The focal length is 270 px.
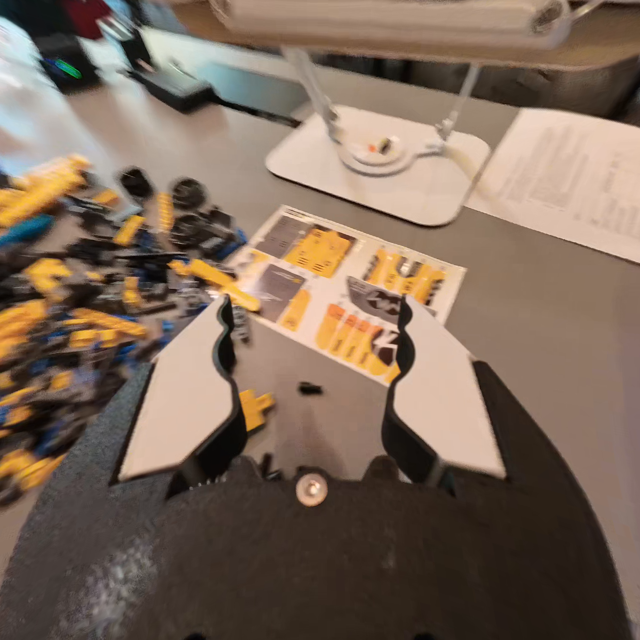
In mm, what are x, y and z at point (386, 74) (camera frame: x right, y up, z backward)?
(445, 1652, -1807)

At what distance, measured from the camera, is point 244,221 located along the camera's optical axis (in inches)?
11.03

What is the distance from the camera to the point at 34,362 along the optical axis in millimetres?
206

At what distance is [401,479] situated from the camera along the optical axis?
0.16 m

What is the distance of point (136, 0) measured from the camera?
6.840ft

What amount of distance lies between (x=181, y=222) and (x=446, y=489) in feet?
0.97

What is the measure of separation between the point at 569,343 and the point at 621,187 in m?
0.20

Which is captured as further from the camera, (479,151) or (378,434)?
(479,151)

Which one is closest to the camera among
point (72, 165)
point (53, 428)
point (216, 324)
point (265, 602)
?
point (265, 602)

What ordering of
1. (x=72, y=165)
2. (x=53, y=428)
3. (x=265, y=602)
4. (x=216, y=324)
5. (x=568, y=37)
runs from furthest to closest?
(x=72, y=165) → (x=53, y=428) → (x=568, y=37) → (x=216, y=324) → (x=265, y=602)

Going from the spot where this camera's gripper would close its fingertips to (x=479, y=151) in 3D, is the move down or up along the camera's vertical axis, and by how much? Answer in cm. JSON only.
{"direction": "up", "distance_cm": 17.8}

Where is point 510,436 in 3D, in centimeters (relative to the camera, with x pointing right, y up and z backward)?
(4.7, -2.9, -6.6)

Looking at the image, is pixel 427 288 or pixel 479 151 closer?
pixel 427 288

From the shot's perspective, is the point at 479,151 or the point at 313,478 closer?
the point at 313,478

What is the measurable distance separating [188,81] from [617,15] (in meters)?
0.48

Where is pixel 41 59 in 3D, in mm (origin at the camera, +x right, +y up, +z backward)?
(-430, 402, -415)

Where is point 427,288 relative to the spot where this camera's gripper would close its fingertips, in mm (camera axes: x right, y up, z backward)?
(92, 12, -76)

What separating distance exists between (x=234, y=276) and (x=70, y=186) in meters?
0.23

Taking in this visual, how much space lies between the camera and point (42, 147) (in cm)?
37.2

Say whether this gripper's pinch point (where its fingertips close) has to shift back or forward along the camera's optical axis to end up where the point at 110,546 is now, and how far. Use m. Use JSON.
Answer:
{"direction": "back", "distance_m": 0.105}

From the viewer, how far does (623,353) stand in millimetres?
192

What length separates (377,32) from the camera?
0.16 m

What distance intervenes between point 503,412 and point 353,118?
408 millimetres

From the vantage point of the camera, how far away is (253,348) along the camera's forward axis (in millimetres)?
210

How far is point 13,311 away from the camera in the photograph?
0.23m

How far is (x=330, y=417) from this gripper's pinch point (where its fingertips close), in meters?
0.09

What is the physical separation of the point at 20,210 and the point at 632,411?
55.1 centimetres
